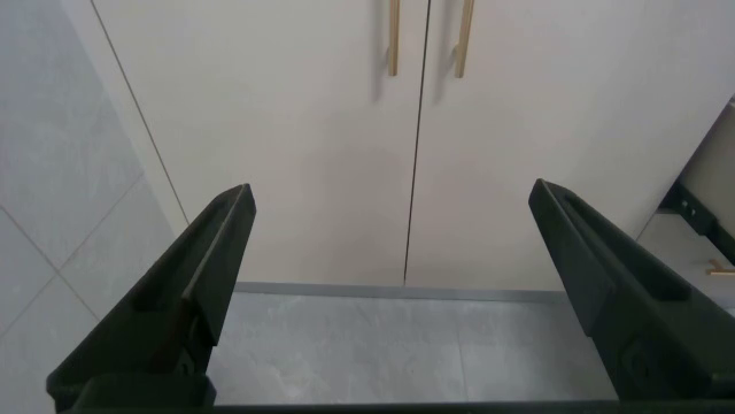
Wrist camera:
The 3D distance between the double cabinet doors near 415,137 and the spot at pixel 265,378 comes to 0.567 m.
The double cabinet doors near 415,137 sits 0.540 m from the camera.
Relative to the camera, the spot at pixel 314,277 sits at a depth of 0.767 m.
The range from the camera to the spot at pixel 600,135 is 0.519 m.
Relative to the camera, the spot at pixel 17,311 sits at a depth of 0.410 m.
